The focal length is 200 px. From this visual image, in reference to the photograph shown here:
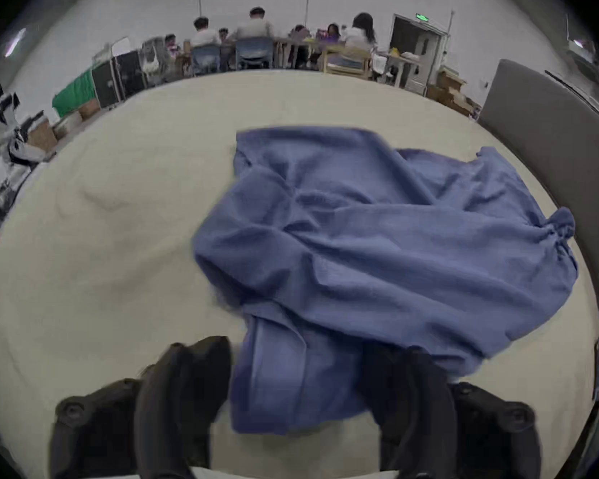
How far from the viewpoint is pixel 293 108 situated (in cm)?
32.8

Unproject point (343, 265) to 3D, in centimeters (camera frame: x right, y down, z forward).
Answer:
(2.8, 1.6, 12.6)

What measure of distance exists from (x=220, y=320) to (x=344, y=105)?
448 mm

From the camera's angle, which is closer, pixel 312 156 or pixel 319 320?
pixel 319 320

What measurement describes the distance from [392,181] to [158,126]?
40.5cm

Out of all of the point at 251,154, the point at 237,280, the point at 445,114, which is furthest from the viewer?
the point at 445,114

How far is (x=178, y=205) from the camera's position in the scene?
0.524 feet

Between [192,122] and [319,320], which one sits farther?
[192,122]

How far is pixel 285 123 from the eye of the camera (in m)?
0.277

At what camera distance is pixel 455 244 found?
0.530 feet

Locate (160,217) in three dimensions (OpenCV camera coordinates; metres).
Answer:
(-0.119, -0.020, 0.150)

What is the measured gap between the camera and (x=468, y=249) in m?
0.160

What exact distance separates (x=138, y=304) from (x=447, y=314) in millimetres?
223

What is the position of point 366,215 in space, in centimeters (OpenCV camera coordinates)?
(5.9, -2.2, 17.4)

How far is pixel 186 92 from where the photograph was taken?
48.8cm

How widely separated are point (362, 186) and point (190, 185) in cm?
18.0

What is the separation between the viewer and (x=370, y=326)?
0.125m

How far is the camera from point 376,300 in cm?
13.1

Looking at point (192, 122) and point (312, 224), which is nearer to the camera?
point (312, 224)

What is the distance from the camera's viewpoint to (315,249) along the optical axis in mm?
128

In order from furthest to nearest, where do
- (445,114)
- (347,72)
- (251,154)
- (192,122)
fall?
(347,72)
(445,114)
(192,122)
(251,154)

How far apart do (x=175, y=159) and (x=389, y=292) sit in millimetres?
264

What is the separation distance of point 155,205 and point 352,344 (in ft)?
0.674
